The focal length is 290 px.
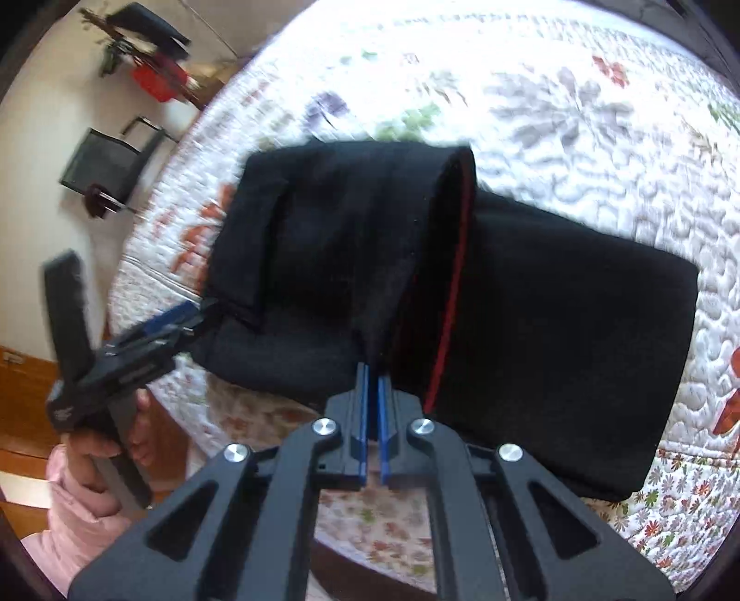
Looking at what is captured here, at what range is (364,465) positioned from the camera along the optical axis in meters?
0.068

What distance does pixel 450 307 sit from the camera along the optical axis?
0.485ft

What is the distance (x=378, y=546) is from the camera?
0.145m

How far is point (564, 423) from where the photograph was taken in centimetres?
11.5

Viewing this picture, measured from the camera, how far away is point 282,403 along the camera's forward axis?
20.4 cm

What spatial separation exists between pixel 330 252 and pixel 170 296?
293 millimetres

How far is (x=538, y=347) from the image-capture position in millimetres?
128

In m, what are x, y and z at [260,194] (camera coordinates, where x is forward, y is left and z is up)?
(0.184, 0.082, 0.079)

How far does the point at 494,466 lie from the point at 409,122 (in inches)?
10.73

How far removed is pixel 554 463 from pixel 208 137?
67.8 cm

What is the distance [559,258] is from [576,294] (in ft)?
0.072

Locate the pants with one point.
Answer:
[555,301]

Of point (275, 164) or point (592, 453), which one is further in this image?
point (275, 164)

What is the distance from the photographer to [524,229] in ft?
0.461

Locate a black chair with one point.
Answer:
(107,162)

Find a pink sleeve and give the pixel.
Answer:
(78,499)

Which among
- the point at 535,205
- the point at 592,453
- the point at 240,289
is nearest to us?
the point at 592,453

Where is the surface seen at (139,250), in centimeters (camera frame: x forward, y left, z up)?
(40.2, 45.0, 10.2)

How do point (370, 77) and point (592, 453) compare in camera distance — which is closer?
point (592, 453)

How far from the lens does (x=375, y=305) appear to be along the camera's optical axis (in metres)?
0.125
